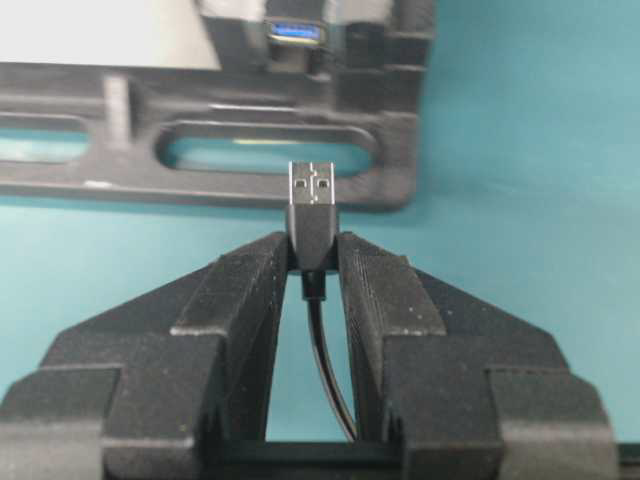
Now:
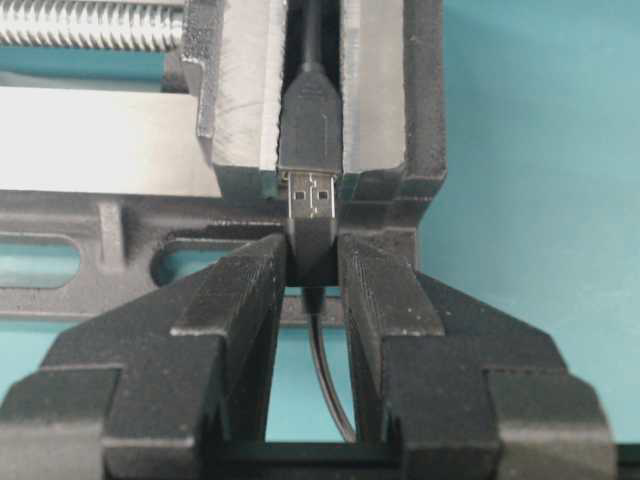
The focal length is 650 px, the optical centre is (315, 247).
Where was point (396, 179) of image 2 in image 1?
[383, 34]
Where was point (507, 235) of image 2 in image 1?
[516, 128]
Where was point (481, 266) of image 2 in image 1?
[488, 156]
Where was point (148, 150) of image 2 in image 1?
[152, 28]
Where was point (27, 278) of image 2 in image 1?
[45, 161]
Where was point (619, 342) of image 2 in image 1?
[634, 229]
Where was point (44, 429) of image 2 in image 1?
on the gripper
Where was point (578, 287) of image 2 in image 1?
[591, 177]
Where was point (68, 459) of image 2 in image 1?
on the gripper
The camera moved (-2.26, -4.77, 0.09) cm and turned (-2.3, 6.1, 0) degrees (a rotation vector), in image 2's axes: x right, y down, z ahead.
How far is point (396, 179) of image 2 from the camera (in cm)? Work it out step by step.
In image 1: (383, 34)
Lens distortion: small
Corrected for the turn = (383, 34) rotated by (2.3, -6.1, 0) degrees = (314, 6)
Disparity in y = 6 - 179 = -173 px
Pixels from centre = 6 - 247 = -241 px
Depth = (focal length × move down - pixels from centre × move ahead) / disparity = (650 × (-4.77) - (-241) × 0.09) / (-173) = (-3100.5 - (-21.69)) / (-173) = -3078.81 / (-173) = 17.8 cm
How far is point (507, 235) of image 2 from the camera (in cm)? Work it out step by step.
In image 1: (516, 128)
Lens distortion: small
Corrected for the turn = (516, 128) rotated by (2.3, -6.1, 0) degrees = (444, 104)
Disparity in y = 104 - 235 = -131 px
Pixels from centre = 104 - 247 = -143 px
Depth = (focal length × move down - pixels from centre × move ahead) / disparity = (650 × (-4.77) - (-143) × 0.09) / (-131) = (-3100.5 - (-12.87)) / (-131) = -3087.63 / (-131) = 23.6 cm
